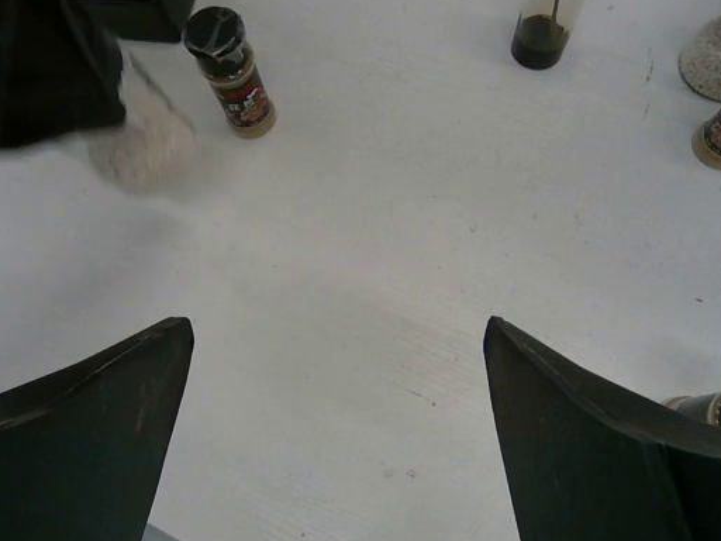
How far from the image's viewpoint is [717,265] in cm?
39.2

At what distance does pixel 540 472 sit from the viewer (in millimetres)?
106

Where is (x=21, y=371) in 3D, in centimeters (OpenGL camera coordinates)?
(-25.4, -7.5, -40.9)

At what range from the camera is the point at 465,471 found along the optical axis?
0.365 metres

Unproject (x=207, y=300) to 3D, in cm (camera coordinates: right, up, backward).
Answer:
(-11.5, -2.3, -41.4)

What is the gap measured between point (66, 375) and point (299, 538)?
305mm

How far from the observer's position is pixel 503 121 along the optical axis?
0.439m

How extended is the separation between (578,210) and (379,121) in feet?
0.557

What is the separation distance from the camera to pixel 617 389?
97 millimetres

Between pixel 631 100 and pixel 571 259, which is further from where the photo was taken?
pixel 631 100

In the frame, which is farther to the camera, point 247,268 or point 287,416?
point 247,268

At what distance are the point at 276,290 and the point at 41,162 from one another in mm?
238

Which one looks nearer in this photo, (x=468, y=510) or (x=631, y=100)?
(x=468, y=510)

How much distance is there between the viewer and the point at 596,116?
17.11 inches

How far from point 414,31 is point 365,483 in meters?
0.365

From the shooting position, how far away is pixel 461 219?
0.418m

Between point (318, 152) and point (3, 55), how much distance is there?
273 millimetres

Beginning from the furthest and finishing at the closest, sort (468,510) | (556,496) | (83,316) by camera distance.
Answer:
1. (83,316)
2. (468,510)
3. (556,496)

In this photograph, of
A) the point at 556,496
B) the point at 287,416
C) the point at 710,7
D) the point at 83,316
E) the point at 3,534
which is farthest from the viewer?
the point at 710,7

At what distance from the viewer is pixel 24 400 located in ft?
0.287

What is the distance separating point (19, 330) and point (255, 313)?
0.608 feet

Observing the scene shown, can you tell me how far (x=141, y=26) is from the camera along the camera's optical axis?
466mm

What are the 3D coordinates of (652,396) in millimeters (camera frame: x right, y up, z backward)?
(197, -85, -370)
